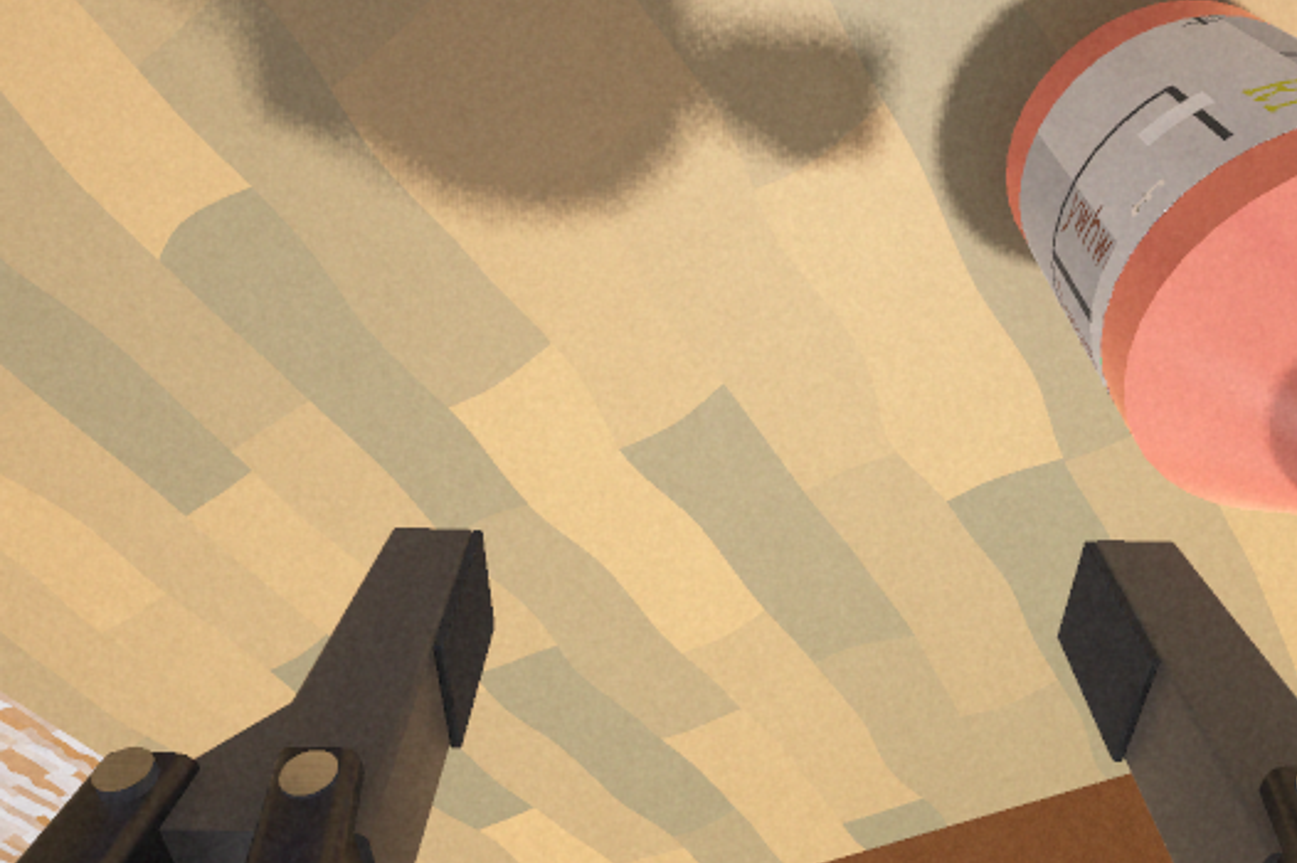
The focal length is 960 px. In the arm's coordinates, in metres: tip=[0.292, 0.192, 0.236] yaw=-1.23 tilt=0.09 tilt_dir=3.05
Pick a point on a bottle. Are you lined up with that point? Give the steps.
Bottle: at (1219, 252)
Spot straight below the gripper: (766, 164)
Gap right in the picture ≈ 0.064 m
Gap up in the picture ≈ 0.022 m (as if seen from straight overhead; perspective puts the point's pixel below the landing spot)
Picture right, in the arm's axes = (cos(yaw), sin(yaw)) = (cos(-1.23), sin(-1.23)) = (0.334, -0.942)
Picture up, in the arm's axes = (-sin(yaw), cos(yaw)) = (0.942, 0.334)
Move = gap right × picture right + gap up × picture up = 0.064 × (0.334, -0.942) + 0.022 × (0.942, 0.334) = (0.042, -0.053) m
New position = tip + move = (0.292, 0.192) + (0.042, -0.053) = (0.334, 0.139) m
Distance to move = √(0.042² + (-0.053)²) = 0.068 m
Lined up (within 0.02 m)? 0.068 ≥ 0.02, so no
